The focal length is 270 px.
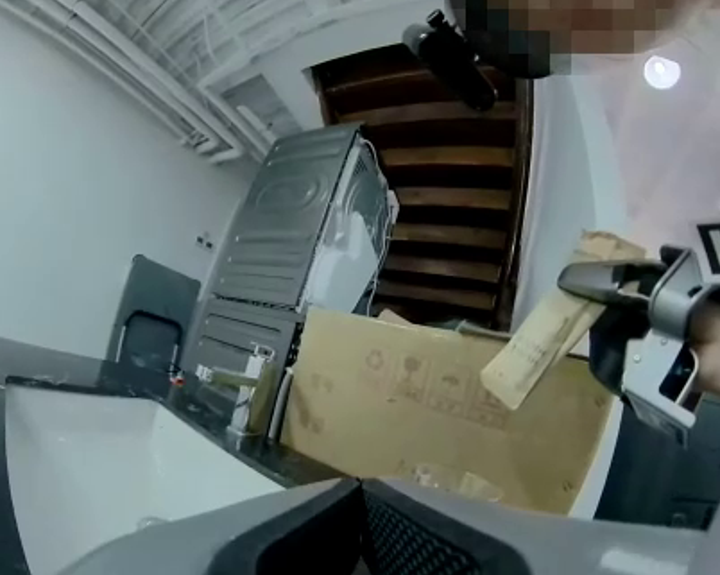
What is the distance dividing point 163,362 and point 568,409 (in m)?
2.598

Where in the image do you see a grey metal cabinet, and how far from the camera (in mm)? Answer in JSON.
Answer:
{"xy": [294, 251], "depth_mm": 964}

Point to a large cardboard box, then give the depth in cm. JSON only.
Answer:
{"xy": [412, 403], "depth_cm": 36.7}

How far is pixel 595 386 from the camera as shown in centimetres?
26.8

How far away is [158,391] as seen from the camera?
1.675 feet

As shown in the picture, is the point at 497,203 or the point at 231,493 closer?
the point at 231,493

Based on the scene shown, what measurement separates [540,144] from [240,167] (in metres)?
2.790

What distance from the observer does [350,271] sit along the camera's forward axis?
1.059 meters

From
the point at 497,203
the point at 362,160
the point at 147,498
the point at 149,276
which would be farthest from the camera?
the point at 149,276

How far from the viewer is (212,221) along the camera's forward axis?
2.569m

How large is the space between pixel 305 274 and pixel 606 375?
2.759 ft

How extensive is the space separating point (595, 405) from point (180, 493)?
0.681 metres

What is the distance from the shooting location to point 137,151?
180.2 centimetres

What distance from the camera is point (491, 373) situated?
238mm

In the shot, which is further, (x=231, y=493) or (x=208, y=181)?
(x=208, y=181)

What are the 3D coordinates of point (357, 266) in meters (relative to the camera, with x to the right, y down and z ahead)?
(-0.011, -0.088, 1.106)

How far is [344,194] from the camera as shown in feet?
3.439

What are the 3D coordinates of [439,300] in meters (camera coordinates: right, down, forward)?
(0.698, 0.097, 2.338)

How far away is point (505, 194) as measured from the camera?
1.678 meters

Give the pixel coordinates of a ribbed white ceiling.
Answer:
(142,2)
